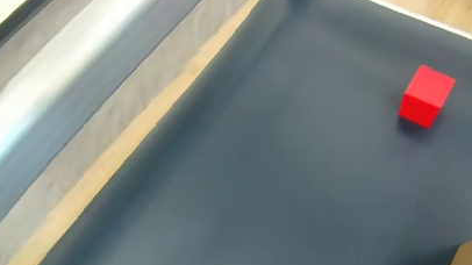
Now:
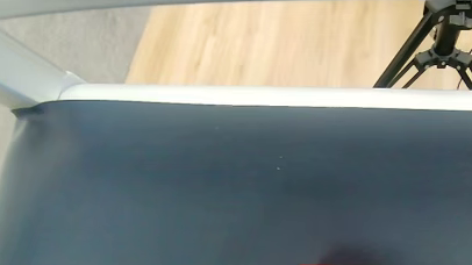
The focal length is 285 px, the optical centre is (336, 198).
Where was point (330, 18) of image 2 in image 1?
hidden
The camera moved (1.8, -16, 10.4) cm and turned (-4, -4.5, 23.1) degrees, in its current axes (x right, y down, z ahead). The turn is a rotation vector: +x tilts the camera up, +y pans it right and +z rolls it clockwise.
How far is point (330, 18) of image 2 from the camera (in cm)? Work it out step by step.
In image 1: hidden, so can't triangulate
Depth ≈ 83.2 cm
